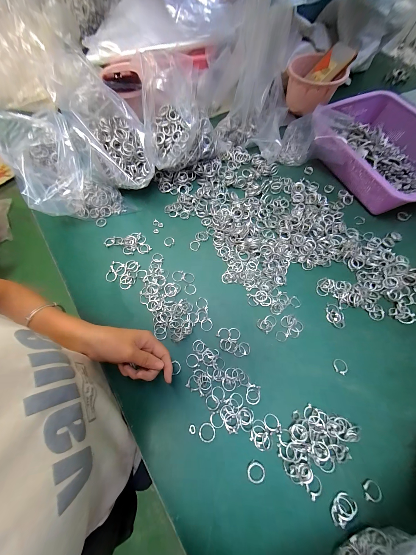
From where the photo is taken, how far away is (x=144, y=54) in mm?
523

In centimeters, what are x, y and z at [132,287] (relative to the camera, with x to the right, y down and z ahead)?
(-14.9, 2.1, 38.6)

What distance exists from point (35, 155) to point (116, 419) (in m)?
0.591

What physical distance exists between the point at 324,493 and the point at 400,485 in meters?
0.104

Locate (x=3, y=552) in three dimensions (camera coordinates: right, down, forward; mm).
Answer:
(-122, 164, 106)

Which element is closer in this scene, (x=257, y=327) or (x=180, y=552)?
(x=257, y=327)

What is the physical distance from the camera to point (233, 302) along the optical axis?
1.251 feet

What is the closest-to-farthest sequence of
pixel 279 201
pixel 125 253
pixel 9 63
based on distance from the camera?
pixel 125 253 → pixel 279 201 → pixel 9 63

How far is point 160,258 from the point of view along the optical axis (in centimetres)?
41.4

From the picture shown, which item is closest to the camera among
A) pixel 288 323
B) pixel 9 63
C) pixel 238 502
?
pixel 238 502

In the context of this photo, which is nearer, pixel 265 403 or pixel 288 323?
pixel 265 403

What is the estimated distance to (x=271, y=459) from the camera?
0.909 ft

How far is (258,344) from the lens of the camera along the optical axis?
347 millimetres

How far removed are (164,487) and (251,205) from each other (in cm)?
51.3

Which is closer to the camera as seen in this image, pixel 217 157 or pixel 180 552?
pixel 217 157

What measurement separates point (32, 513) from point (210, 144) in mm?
588

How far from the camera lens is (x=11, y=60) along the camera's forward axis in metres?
0.555

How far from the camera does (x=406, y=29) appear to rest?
1185 mm

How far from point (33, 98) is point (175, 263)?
0.724 metres

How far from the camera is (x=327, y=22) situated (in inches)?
22.58

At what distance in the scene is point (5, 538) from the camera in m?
0.109

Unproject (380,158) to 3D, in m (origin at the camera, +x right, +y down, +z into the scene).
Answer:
(0.378, -0.260, 0.493)

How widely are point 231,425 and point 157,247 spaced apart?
1.119 feet
